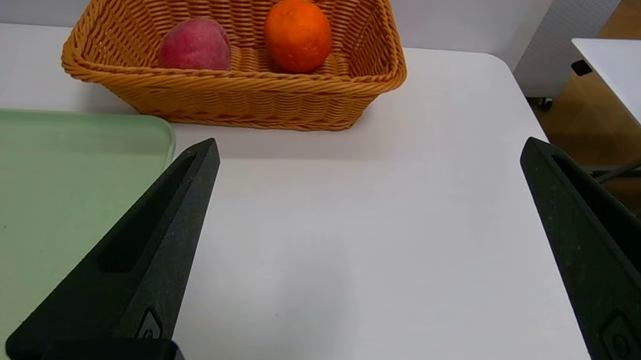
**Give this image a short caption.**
A robot gripper reaches over a white table with a basket of fruit.

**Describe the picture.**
Two dark gripper fingers are open above a white table that holds a brown woven basket with a peach and an orange, next to a pale green tray-like item.

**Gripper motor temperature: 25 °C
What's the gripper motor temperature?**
25 °C

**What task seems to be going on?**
Possibly moving fruit to or from a basket

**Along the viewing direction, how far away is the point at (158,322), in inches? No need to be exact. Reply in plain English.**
Looks like 3 inches.

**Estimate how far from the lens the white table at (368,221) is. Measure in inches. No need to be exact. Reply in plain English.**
Its depth is about 14 inches.

